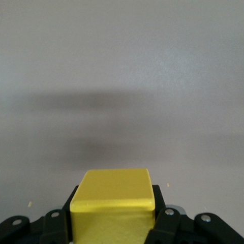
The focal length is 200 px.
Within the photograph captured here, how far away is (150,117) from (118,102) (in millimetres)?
56

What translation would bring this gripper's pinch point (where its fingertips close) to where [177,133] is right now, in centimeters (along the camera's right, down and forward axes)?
(9.4, -4.2, 15.4)

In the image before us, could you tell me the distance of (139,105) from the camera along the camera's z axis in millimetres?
313

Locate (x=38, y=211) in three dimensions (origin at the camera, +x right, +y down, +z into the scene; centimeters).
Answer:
(-14.9, 16.1, 35.6)

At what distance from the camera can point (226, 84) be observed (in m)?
0.299

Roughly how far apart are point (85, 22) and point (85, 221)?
0.275 meters

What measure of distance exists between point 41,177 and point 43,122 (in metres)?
0.097

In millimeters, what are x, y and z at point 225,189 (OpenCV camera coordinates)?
(178, 117, 330)

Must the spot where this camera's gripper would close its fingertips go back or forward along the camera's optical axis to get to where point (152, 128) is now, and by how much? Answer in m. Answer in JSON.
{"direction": "forward", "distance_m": 0.154}

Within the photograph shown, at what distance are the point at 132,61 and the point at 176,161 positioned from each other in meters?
0.178

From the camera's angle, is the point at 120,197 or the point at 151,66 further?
the point at 151,66

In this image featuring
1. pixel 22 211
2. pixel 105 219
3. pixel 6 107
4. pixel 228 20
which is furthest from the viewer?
pixel 22 211

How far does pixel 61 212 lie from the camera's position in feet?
0.384

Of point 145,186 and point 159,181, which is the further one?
point 159,181

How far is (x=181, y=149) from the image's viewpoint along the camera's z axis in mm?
322

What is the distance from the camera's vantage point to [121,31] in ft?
0.963

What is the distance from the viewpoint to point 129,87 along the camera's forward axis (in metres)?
0.308

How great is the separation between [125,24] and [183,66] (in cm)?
10.8

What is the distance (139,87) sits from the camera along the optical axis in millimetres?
307

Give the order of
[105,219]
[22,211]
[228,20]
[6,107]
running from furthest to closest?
[22,211] → [6,107] → [228,20] → [105,219]

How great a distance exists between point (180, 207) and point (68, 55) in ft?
1.018

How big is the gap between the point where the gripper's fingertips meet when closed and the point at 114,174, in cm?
2.6

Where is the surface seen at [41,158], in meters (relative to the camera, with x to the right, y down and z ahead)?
(-0.135, 0.062, 0.338)

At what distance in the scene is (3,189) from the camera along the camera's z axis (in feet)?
1.154

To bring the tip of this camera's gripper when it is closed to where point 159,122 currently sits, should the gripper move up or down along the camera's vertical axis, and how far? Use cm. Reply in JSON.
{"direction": "up", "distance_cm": 6.0}

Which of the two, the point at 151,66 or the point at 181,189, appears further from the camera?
the point at 181,189

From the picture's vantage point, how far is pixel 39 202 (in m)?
0.353
